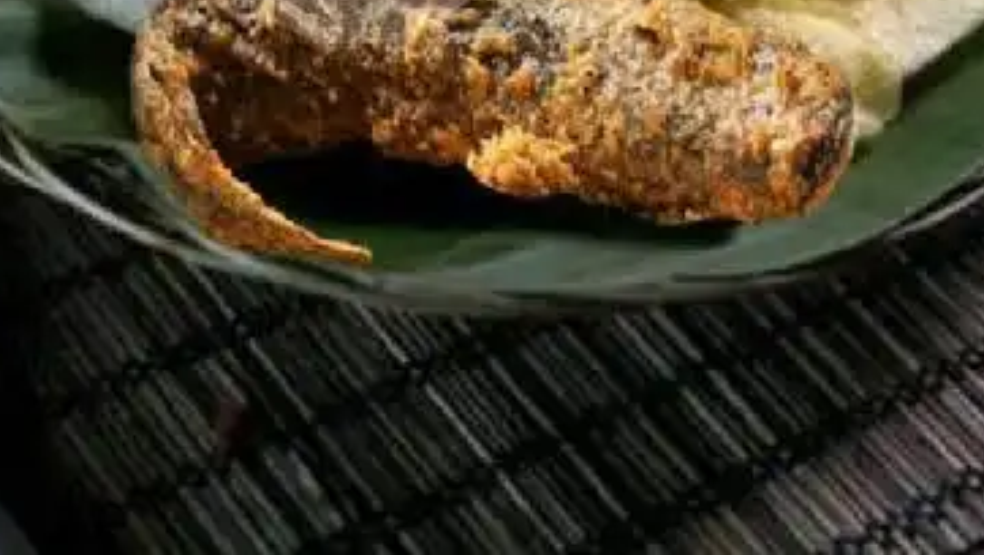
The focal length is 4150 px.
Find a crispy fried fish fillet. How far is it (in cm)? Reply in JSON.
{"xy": [477, 91], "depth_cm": 81.7}
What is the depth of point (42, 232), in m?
0.874
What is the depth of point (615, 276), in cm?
79.8
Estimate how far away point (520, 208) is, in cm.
82.9
